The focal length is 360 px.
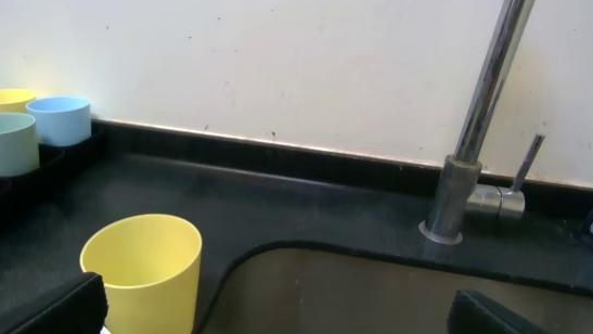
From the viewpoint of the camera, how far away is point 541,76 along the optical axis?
0.463 metres

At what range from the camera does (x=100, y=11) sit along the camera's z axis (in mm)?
476

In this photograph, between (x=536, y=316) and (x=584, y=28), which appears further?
(x=584, y=28)

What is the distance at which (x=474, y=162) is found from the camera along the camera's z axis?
0.391 metres

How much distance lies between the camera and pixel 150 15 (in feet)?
1.547

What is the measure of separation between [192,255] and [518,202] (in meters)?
0.350

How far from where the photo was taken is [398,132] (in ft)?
1.632

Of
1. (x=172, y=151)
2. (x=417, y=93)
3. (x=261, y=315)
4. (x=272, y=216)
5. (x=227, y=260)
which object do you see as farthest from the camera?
(x=172, y=151)

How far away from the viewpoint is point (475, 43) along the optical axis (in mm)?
447

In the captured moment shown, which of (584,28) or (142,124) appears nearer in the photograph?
(584,28)

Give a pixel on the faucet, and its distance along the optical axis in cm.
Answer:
(485, 119), 37.3 cm

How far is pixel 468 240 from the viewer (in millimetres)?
426

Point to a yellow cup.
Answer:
(143, 282)

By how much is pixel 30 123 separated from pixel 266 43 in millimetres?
312

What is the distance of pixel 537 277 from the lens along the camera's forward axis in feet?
1.235

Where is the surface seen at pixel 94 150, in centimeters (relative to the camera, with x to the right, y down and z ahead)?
(-29.4, -2.5, 50.2)

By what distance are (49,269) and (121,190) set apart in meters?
0.150

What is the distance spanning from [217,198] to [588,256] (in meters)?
0.443

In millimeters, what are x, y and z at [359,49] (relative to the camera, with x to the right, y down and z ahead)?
(80, -150, 462)
